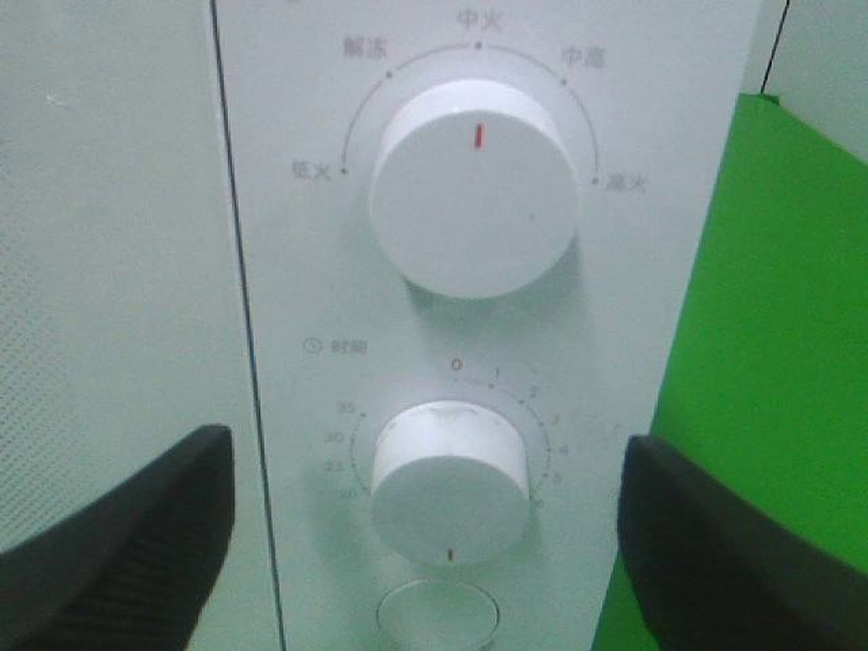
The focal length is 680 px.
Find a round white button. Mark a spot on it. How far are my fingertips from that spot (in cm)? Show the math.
Where the fingertips would meet: at (435, 476), depth ≈ 12.0 cm
Round white button: at (478, 190), depth ≈ 11.4 cm
Forward = object depth - fingertip depth = 11.4 - 12.0 = -0.6 cm
Right of the fingertips ≈ 0.7 cm
Down from the fingertips ≈ -5.0 cm
Total distance = sqrt(forward^2 + right^2 + down^2) = sqrt((-0.6)^2 + 0.7^2 + (-5.0)^2) = 5.1 cm
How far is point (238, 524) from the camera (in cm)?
17.2
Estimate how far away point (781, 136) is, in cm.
75.7
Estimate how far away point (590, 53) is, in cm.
11.9
